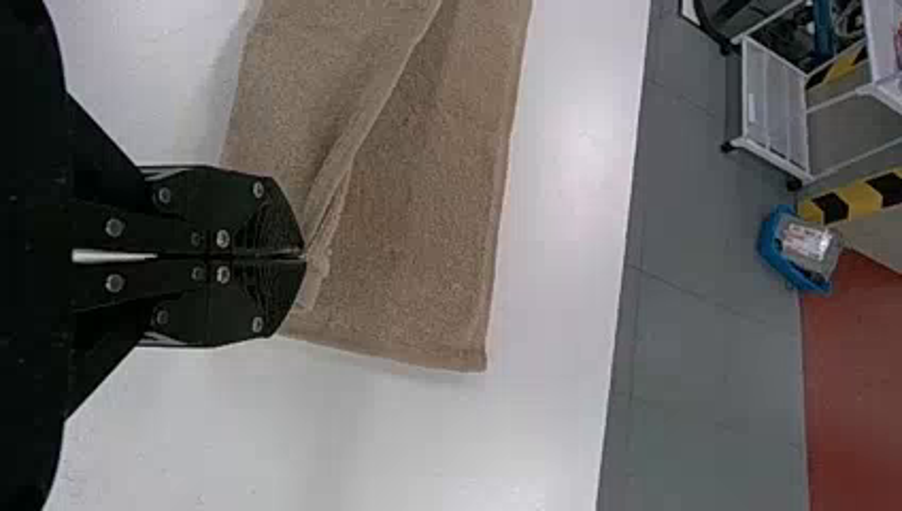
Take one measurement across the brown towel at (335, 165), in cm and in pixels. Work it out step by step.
Actual size ≈ 19.8 cm
Endpoints: (226, 152), (503, 186)
Apparent size = sqrt((503 - 226)^2 + (186 - 152)^2) = 279 px
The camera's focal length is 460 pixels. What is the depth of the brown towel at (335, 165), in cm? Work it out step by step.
Depth = focal length * actual size / apparent size = 460 * 19.8 / 279 = 32.6 cm
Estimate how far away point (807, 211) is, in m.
1.876
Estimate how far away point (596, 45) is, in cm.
46.0
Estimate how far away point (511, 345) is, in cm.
34.0
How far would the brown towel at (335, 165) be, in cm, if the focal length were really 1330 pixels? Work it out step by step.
Depth = focal length * actual size / apparent size = 1330 * 19.8 / 279 = 94.4 cm
